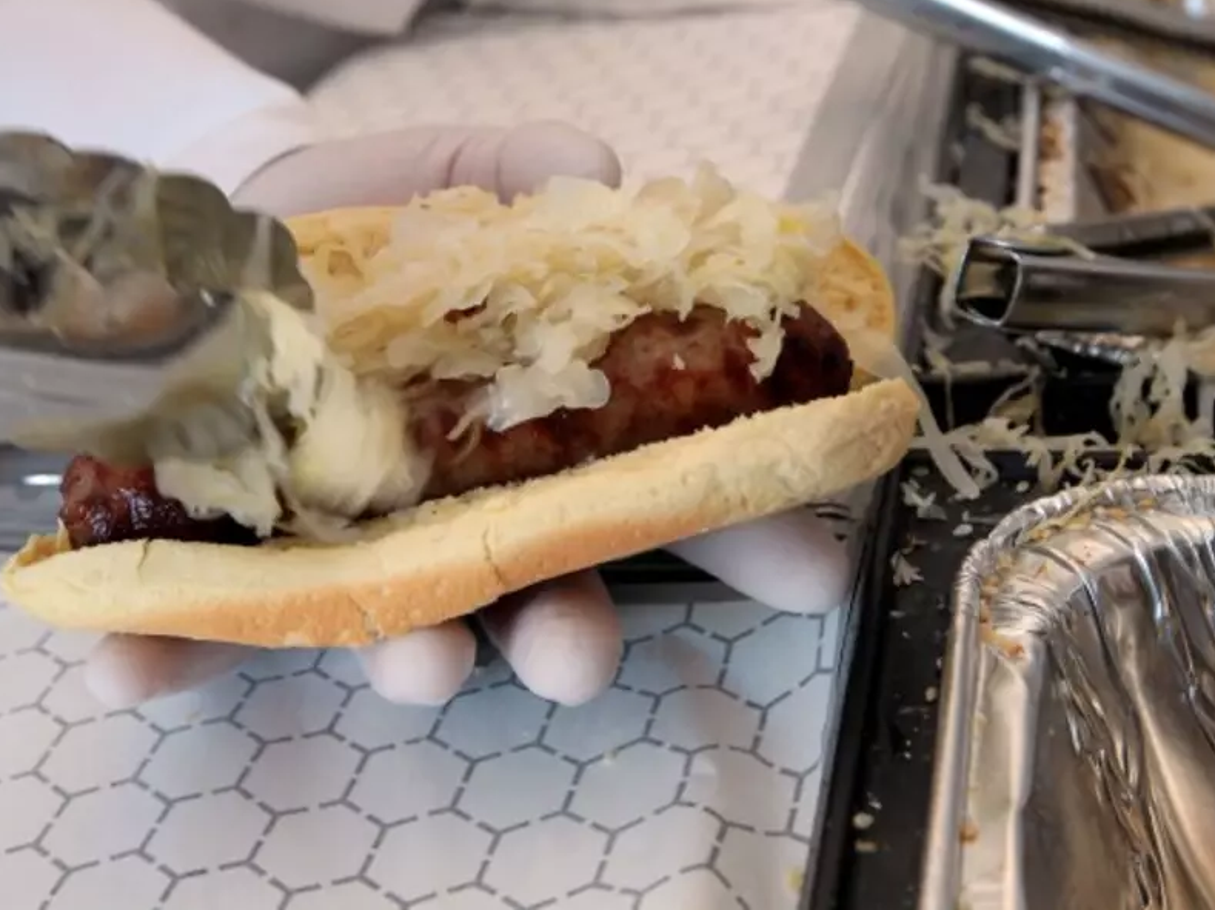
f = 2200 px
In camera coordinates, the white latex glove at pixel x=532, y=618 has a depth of 39 centimetres.
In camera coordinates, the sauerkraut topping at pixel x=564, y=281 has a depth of 40 centimetres.
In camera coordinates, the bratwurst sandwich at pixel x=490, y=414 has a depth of 38 centimetres.
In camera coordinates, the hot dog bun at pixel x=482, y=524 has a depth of 37 centimetres.
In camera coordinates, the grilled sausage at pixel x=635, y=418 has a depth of 38 centimetres.
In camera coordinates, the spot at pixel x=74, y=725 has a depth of 42 centimetres.
